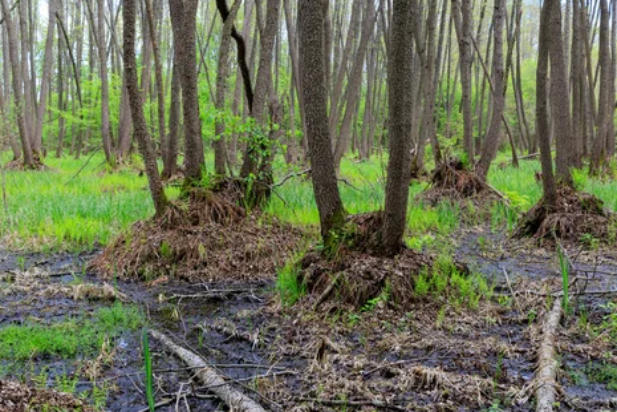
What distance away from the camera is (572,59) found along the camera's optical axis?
12.1 metres

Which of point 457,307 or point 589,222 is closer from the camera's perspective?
point 457,307

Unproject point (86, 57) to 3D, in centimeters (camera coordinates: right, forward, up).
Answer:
(-1261, 2996, 842)

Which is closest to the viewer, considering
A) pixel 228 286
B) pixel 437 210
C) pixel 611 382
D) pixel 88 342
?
pixel 611 382

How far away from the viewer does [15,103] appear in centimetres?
1255

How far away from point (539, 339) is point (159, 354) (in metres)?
2.33

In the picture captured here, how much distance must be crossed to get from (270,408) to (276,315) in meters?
1.38

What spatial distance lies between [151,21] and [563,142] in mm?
6242

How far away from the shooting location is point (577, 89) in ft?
42.2

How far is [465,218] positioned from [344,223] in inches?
143

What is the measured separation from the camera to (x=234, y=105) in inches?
364

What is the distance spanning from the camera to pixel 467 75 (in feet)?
28.7

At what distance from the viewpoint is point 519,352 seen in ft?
10.3

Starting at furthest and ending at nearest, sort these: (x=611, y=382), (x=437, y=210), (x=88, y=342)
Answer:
(x=437, y=210) → (x=88, y=342) → (x=611, y=382)

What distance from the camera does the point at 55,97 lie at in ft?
105

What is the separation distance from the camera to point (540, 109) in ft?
18.4

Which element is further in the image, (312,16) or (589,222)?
(589,222)

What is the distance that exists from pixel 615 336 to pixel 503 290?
114 cm

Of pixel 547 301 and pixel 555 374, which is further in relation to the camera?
pixel 547 301

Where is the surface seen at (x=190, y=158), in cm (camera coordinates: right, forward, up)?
(-129, 578, 52)

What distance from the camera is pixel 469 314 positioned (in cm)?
376

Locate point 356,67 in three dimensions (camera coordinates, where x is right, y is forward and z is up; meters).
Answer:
(0.84, 9.28, 2.45)

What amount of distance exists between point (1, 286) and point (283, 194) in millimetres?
3811
